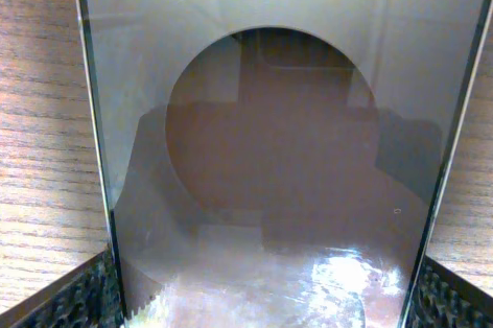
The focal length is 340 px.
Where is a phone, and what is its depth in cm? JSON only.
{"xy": [280, 72], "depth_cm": 7.1}
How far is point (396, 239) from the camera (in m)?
0.085
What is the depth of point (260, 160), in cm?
7.8
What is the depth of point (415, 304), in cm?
9.1
